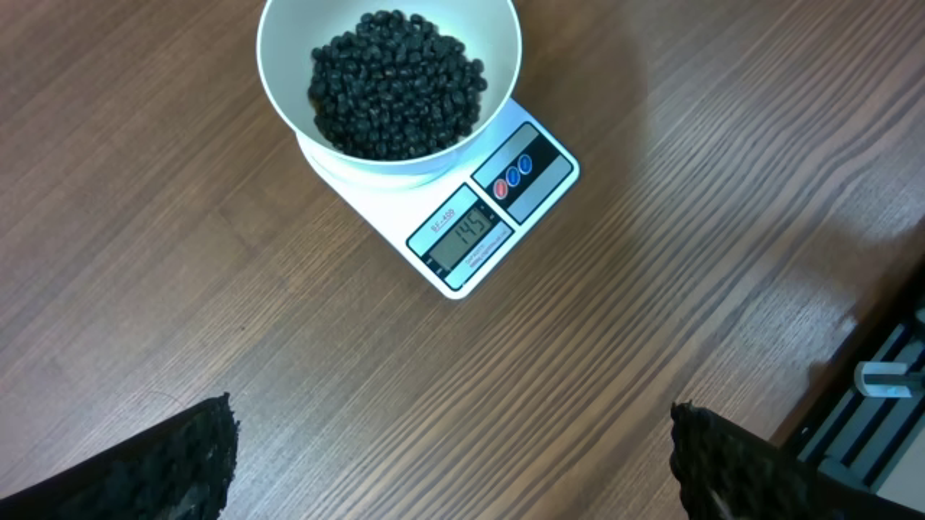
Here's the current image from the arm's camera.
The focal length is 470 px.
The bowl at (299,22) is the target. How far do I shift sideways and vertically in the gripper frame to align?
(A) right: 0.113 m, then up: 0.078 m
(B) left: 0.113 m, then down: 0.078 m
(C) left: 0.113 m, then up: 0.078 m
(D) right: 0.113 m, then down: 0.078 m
(C)
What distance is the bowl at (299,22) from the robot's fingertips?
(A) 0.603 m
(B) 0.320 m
(B)
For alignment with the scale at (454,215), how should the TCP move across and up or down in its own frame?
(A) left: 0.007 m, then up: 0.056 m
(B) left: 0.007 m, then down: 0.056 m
(B)
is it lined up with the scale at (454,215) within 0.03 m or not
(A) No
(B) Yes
(A)
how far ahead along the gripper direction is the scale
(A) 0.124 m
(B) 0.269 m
(B)
